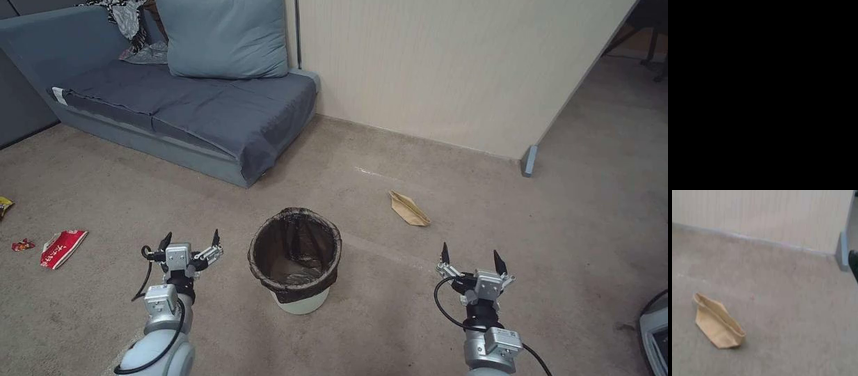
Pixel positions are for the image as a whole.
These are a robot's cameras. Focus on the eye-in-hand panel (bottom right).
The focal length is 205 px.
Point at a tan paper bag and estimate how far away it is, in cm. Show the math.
Position in the image: (718, 320)
Edges: (694, 296), (736, 347)
Apparent size = sqrt((736 - 694)^2 + (347 - 296)^2) = 66 px
Physical size: about 20.4 cm
Distance = focal length * physical size / apparent size = 205 * 20.4 / 66 = 63.4 cm
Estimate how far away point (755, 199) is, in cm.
108.9
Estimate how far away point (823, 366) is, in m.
0.56
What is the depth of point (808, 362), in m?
0.56
